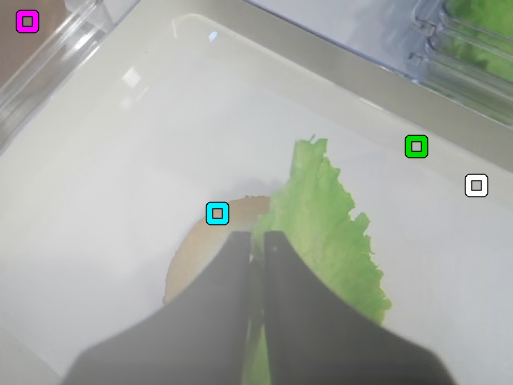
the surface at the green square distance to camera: 23 centimeters
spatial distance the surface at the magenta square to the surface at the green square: 25 centimeters
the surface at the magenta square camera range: 24 centimeters
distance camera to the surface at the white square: 22 centimeters
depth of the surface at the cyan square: 21 centimeters
